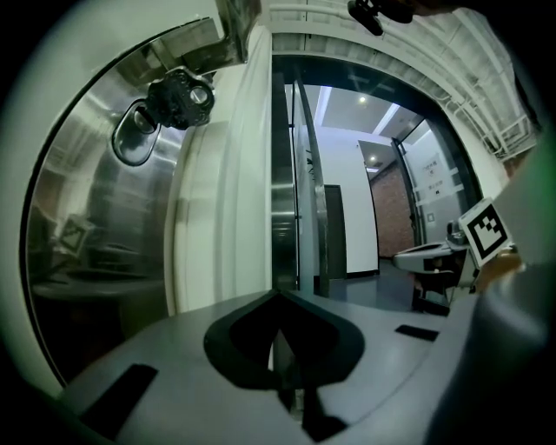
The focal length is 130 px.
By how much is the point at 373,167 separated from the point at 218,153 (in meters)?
5.592

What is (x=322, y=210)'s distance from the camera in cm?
43.2

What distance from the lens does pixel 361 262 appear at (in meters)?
2.917

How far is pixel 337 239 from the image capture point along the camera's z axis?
308.4 cm

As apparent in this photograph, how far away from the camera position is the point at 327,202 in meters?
3.272

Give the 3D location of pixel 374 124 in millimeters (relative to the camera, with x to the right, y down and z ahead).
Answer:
(3221, -3209, 3084)

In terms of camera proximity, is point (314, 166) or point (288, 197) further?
point (314, 166)

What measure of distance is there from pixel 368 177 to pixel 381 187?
122.1cm

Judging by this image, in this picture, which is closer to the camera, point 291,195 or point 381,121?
point 291,195

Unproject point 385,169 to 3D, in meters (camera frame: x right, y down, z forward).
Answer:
(4.077, -2.010, 3.875)

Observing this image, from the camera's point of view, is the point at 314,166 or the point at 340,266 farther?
the point at 340,266

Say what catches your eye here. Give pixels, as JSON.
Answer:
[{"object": "metal ring", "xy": [181, 95]}]

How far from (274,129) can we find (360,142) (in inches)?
192.92

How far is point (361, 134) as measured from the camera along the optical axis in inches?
144.28

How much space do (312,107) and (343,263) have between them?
4.485 metres

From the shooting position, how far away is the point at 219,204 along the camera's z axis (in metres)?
0.094

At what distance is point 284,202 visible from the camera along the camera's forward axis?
1.257 feet

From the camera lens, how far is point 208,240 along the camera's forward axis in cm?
8.5
